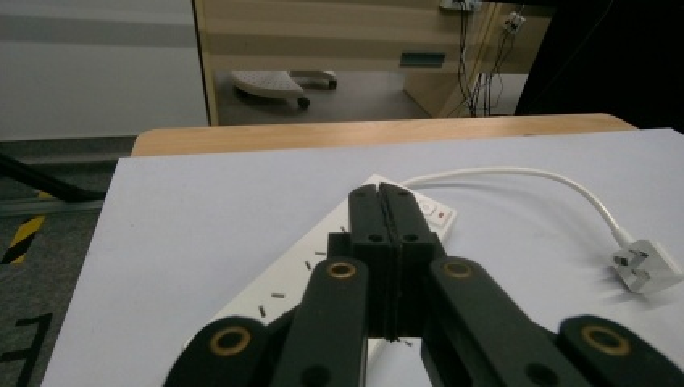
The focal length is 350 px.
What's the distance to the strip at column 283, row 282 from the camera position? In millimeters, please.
About 223 millimeters from the camera.

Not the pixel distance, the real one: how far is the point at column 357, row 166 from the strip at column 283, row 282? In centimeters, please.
Looks like 18 centimeters.

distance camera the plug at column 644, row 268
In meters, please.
0.27 meters, roughly.

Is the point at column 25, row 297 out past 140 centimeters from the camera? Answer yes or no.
No

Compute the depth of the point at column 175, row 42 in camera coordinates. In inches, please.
The camera is 45 inches from the point at column 175, row 42.

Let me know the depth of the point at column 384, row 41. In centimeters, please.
I'd say 138 centimeters.

